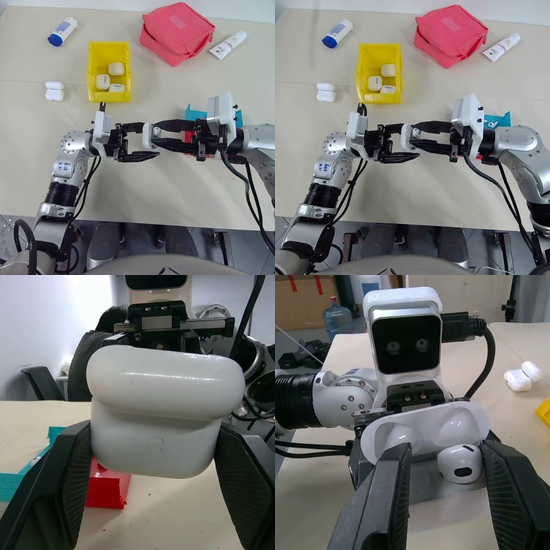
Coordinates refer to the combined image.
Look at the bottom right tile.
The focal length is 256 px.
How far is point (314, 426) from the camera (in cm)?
25.5
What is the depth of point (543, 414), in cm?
30.8
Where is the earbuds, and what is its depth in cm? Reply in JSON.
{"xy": [458, 464], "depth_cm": 9.9}
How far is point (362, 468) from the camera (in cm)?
11.2
